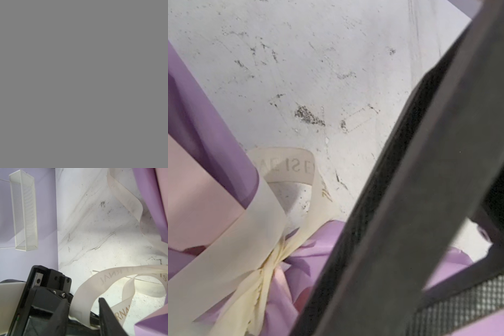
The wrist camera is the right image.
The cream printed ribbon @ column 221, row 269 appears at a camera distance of 180 mm.
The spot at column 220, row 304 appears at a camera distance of 204 mm.
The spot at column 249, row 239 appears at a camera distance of 187 mm.
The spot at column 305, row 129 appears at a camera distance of 325 mm.
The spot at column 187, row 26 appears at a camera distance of 343 mm.
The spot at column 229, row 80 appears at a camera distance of 327 mm.
